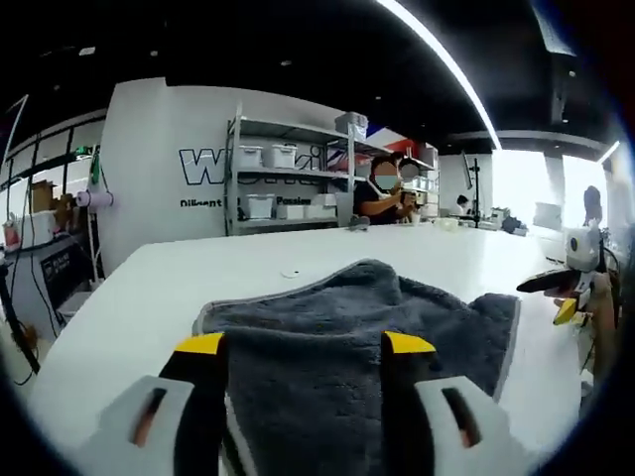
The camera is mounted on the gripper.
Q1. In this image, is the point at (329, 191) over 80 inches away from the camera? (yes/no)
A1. Yes

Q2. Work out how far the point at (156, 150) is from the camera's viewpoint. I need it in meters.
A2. 1.942 meters

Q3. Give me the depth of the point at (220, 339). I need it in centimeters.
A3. 9.5 centimeters

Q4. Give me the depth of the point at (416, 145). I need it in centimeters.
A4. 523.7 centimeters

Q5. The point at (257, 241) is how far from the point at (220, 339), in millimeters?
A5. 792 millimeters

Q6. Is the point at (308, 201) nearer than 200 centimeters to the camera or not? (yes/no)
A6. No

